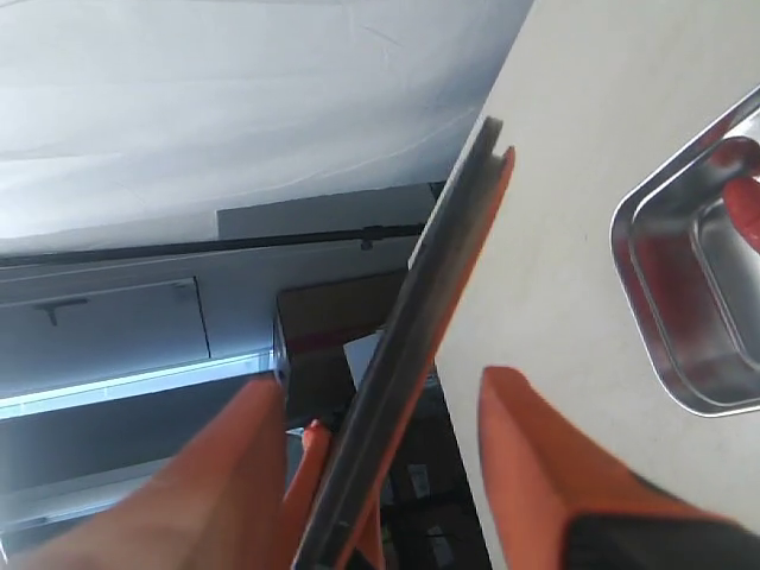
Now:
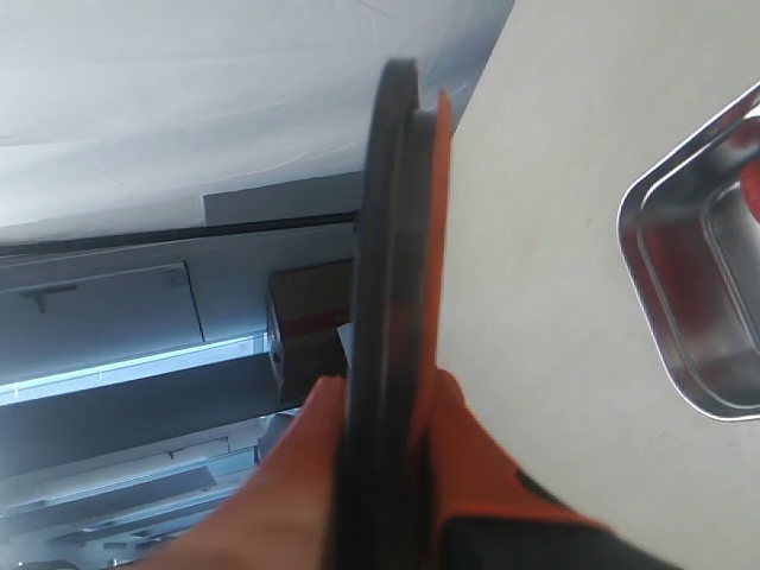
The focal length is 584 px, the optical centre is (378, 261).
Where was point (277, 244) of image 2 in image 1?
[285, 261]
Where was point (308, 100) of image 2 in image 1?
[321, 120]
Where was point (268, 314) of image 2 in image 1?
[275, 331]
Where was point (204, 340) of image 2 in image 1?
[211, 356]
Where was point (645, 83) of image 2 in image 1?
[638, 107]
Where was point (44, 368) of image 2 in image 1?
[52, 382]
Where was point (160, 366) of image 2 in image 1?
[166, 382]
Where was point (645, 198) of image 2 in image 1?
[637, 211]
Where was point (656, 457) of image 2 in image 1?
[650, 463]
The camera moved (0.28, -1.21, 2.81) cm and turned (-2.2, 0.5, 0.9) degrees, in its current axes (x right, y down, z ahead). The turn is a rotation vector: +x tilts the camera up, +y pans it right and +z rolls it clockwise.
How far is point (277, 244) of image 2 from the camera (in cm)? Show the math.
In image 1: (285, 261)
Lens distortion: small
Corrected for the turn = (285, 261) rotated by (2.2, -0.5, -0.9) degrees = (280, 240)
Disparity in y = 240 - 244 = -4 px, too small to triangulate
Estimated depth ≈ 164.9 cm
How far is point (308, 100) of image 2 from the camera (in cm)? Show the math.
In image 1: (321, 120)
Lens distortion: small
Corrected for the turn = (321, 120) rotated by (2.2, -0.5, -0.9) degrees = (313, 97)
Disparity in x = 313 - 308 = 5 px, too small to triangulate
Estimated depth ≈ 71.0 cm
